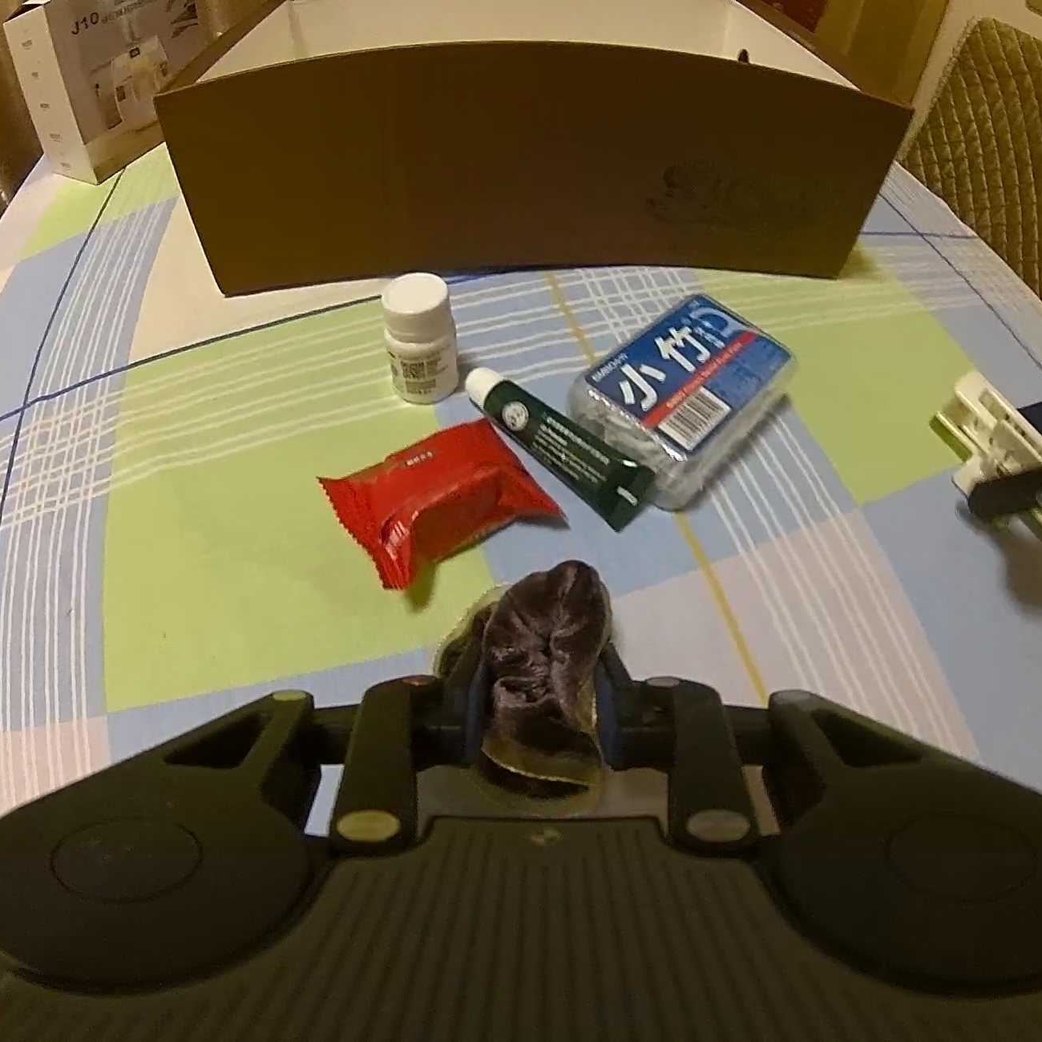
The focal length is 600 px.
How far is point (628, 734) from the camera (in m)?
0.098
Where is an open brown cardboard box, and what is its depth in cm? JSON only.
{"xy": [526, 184], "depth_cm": 23.5}
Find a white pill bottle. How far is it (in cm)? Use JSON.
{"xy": [421, 338], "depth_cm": 20.5}
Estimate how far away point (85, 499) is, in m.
0.199
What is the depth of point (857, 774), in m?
0.064
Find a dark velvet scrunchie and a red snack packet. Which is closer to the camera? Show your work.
Dark velvet scrunchie: at (549, 632), depth ≈ 14.5 cm
Red snack packet: at (437, 498), depth ≈ 17.9 cm
Compare the depths: 14.5 < 17.9
Answer: dark velvet scrunchie
